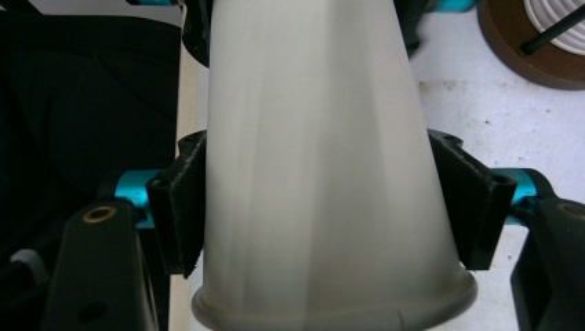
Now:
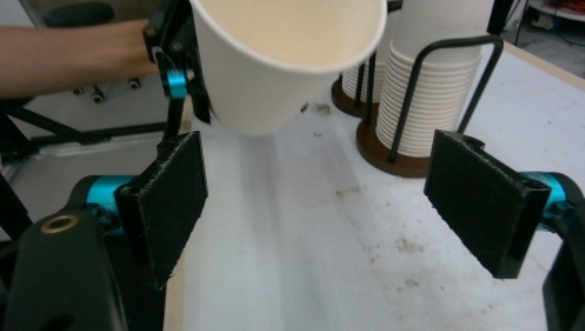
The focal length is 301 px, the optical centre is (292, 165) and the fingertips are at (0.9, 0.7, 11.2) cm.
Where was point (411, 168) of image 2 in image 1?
[551, 72]
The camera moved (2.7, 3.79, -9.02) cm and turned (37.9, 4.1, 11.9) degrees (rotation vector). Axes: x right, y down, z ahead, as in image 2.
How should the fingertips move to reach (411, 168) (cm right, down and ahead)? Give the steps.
In image 1: (551, 72)
Lens distortion: small
Without the rotation = (551, 72) rotated by (-37.9, -4.1, -11.9) degrees = (506, 230)
Shift in x = 506 - 411 = 95 px
Pixels from centre = 506 - 292 = 214 px
Depth = (focal length × move right - pixels from centre × move ahead) / shift = (301 × 2.7 - 214 × (-9.02)) / 95 = (812.7 - (-1930.28)) / 95 = 2742.98 / 95 = 28.9 cm
Right of the camera ≈ 11.5 cm
Down from the camera ≈ 0.4 cm
From the fingertips = (right, down, depth) - fingertips = (11.5, 0.4, 28.9) - (0.9, 0.7, 11.2) = (10.6, -0.3, 17.7) cm
Between the fingers? no
